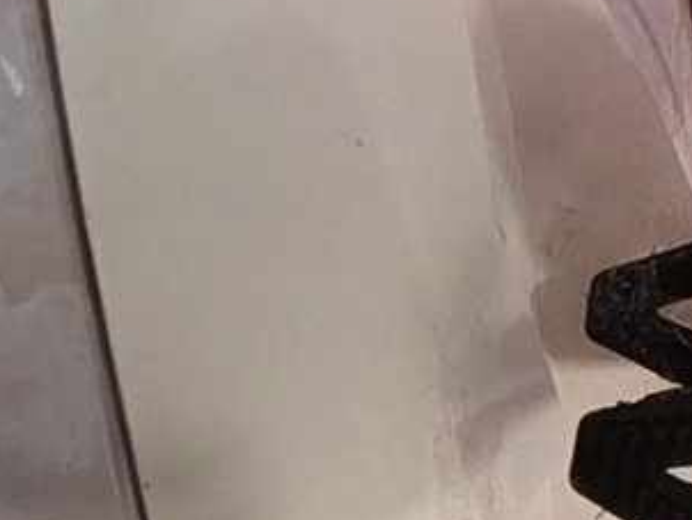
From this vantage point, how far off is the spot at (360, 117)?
The spot at (360, 117) sits about 13.7 centimetres away.
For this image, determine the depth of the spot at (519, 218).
Looks like 17.7 centimetres.
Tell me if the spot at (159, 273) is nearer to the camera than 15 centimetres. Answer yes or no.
yes
